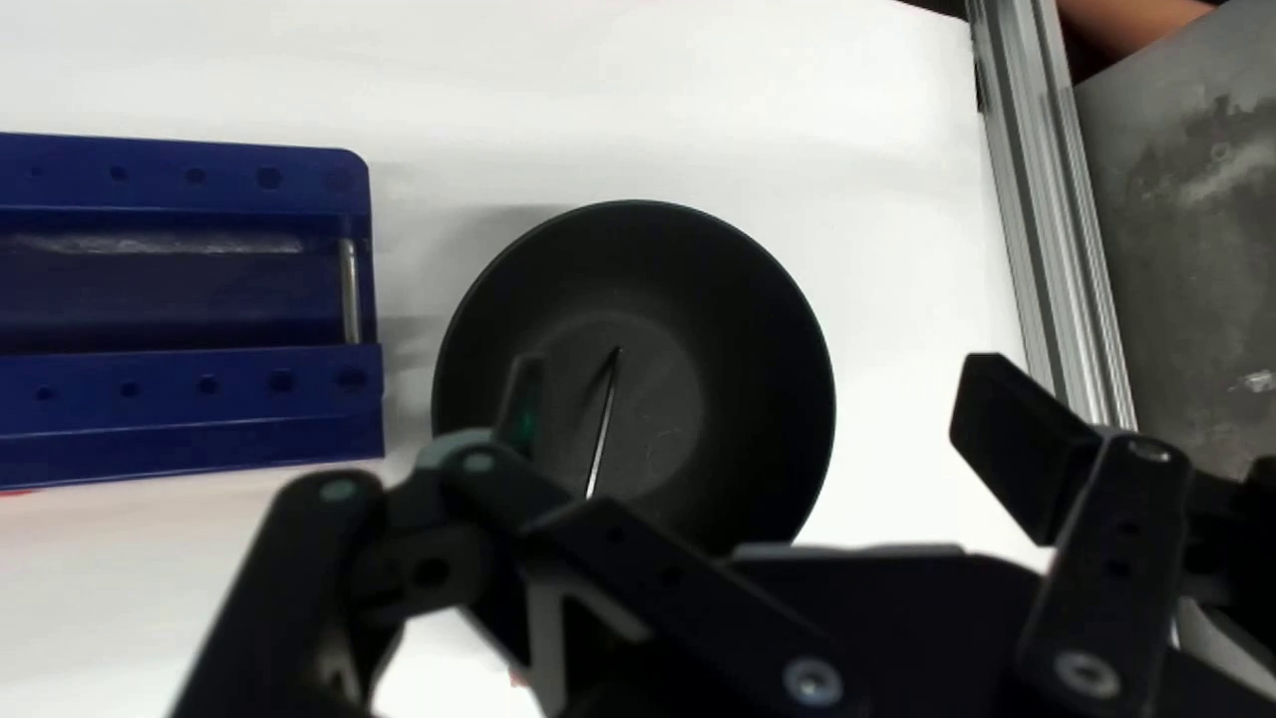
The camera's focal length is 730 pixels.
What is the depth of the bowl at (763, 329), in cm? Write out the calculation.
Real size ~ 17.6 cm
Edge pixels: (473, 283), (834, 436)
Apparent size = sqrt((834 - 473)**2 + (436 - 283)**2) = 392 px
Depth = focal length * real size / apparent size = 730 * 17.6 / 392 = 32.8 cm
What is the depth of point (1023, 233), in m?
0.447
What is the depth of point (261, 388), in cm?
26.3
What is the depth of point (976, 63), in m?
0.477
